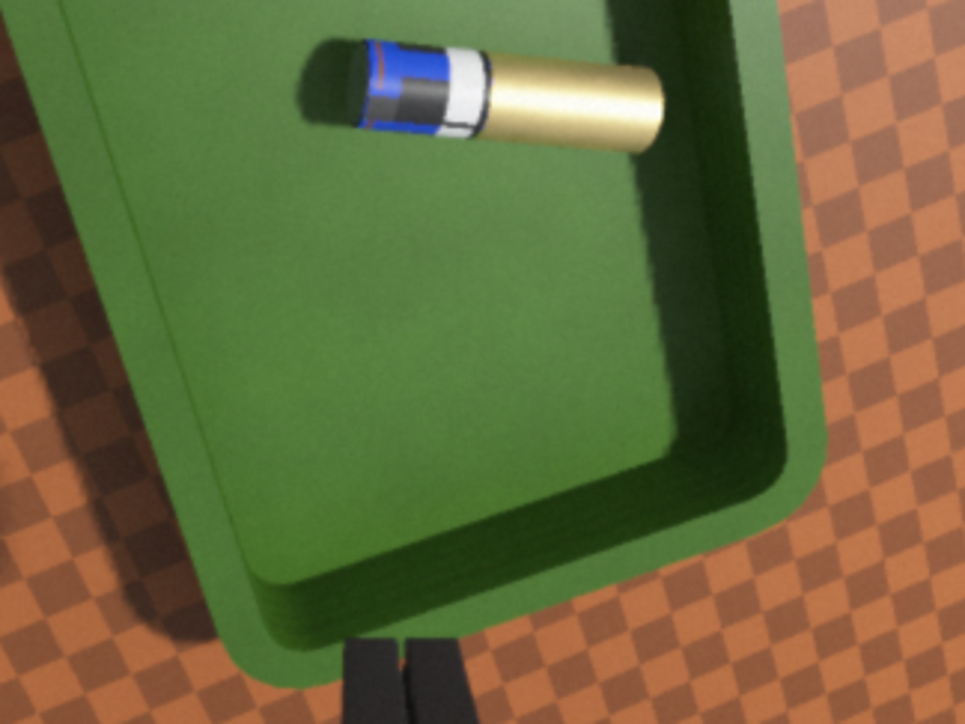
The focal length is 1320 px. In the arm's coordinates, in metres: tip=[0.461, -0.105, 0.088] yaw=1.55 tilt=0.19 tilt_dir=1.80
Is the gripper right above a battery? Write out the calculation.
Battery: pixel (501, 96)
Where the gripper would land: (277, 402)
Error right in the picture ≈ 0.033 m
Error up in the picture ≈ 0.058 m
Picture right, in the arm's axes = (cos(yaw), sin(yaw)) = (cos(1.55), sin(1.55)) = (0.021, 1.000)
Picture up, in the arm's axes = (-sin(yaw), cos(yaw)) = (-1.000, 0.021)
Move = error right × picture right + error up × picture up = 0.033 × (0.021, 1.000) + 0.058 × (-1.000, 0.021) = (-0.057, 0.034) m
Goal = tip + move = (0.461, -0.105) + (-0.057, 0.034) = (0.404, -0.071) m
Distance to move = √((-0.057)² + 0.034²) = 0.066 m
Lined up (within 0.02 m)? 0.066 ≥ 0.02, so no
